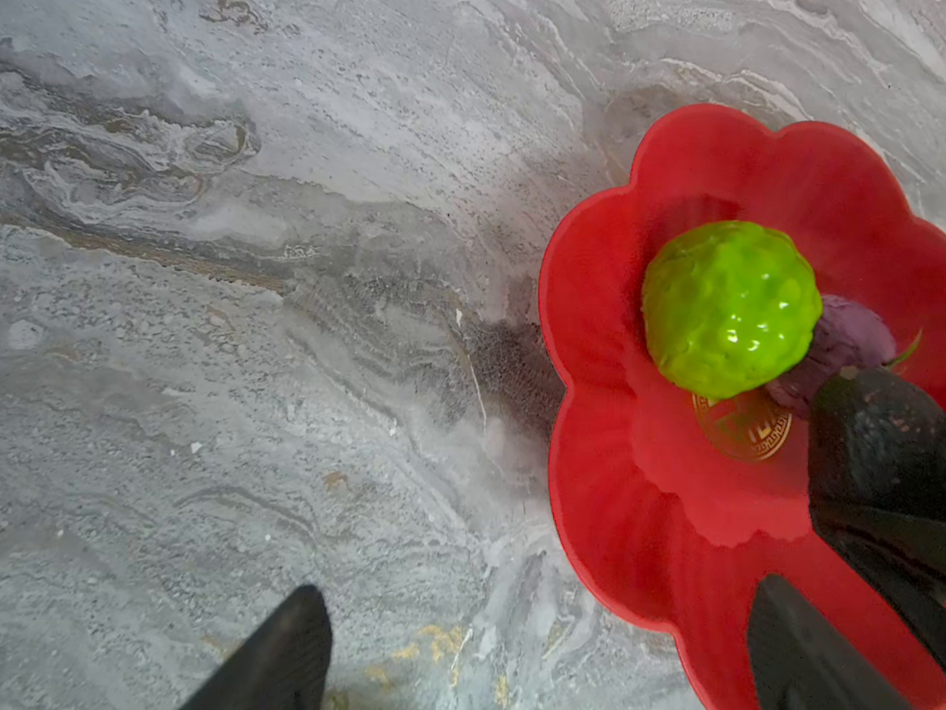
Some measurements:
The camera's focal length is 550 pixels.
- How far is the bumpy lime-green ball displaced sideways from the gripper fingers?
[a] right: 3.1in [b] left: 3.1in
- [a] right: 3.1in
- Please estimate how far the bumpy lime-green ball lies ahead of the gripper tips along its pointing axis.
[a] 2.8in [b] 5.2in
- [b] 5.2in
